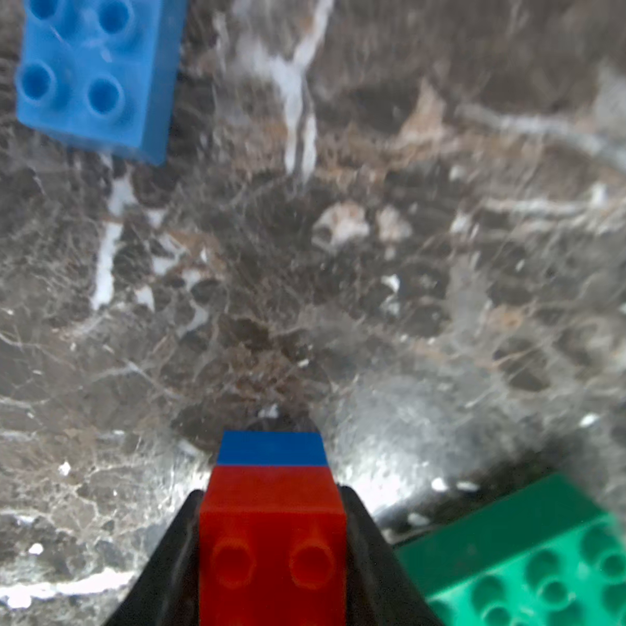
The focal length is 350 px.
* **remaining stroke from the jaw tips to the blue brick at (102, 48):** 3.7 cm
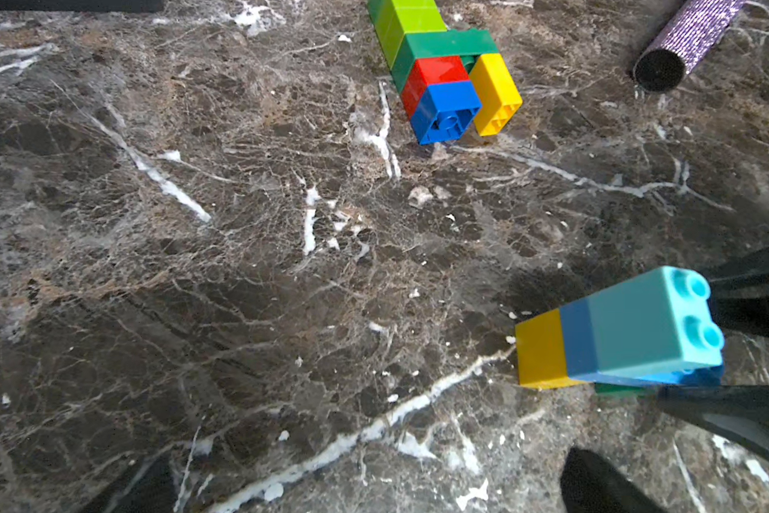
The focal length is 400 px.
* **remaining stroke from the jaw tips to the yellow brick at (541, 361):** 9.3 cm
